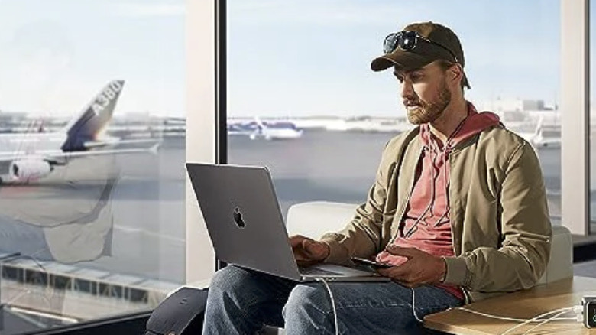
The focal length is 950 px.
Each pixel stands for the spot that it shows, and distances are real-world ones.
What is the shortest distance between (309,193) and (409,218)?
6.38 feet

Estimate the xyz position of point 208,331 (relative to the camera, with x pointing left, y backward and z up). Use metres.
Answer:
(0.25, -2.62, -0.45)

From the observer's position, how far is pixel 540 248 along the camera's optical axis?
2.46 meters

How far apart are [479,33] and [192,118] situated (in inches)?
81.3

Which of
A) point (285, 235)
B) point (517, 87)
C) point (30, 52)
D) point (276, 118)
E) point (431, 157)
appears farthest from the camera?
point (517, 87)

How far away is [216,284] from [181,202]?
164 centimetres

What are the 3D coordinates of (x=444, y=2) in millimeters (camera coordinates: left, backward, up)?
(-814, -5281, 916)

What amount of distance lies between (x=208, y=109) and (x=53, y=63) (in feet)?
2.41

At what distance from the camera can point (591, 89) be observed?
5.83m

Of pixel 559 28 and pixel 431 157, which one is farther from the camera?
pixel 559 28

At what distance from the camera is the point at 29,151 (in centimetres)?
367

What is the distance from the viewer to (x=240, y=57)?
4.28m

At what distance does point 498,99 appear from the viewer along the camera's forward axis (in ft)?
18.6

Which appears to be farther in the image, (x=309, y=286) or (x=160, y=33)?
(x=160, y=33)

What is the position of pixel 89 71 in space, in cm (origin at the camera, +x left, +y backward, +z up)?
(84, -381, 38)

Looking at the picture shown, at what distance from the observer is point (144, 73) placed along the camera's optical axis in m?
4.00

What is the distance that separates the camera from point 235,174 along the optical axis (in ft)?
7.88

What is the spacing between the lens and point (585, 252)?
5688 mm

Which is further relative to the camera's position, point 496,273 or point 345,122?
point 345,122

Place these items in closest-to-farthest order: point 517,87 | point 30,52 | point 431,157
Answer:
point 431,157 → point 30,52 → point 517,87

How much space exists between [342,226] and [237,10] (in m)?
1.42

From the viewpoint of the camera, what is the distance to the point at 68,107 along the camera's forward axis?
3.76 meters

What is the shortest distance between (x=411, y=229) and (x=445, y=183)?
17 centimetres
